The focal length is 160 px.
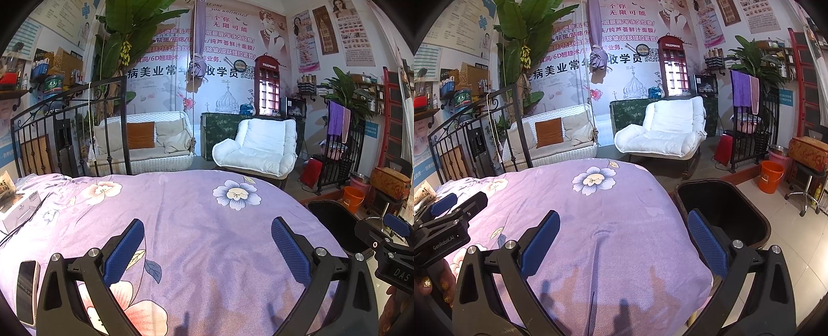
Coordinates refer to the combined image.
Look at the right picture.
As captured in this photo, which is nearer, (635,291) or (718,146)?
(635,291)

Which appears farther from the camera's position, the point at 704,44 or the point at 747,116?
the point at 704,44

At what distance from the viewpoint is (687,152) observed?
1.13 meters

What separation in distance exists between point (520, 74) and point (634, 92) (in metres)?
1.91

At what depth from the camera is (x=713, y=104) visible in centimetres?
239.5

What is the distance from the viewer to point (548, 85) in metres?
2.25

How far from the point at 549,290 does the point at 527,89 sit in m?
2.54

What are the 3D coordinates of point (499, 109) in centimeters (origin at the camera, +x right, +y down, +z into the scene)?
(-83.7, -38.5, 77.2)

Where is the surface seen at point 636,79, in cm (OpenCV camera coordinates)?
(21.9, -154.3, 249.3)

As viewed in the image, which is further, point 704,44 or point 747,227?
point 704,44

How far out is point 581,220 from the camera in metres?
0.32

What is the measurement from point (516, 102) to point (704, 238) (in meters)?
1.13

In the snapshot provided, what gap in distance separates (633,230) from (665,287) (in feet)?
0.41

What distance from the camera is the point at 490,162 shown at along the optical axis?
90.0 cm

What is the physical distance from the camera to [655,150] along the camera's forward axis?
1299 millimetres

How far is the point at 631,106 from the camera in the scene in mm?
2248

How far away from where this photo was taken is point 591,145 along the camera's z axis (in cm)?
151.1
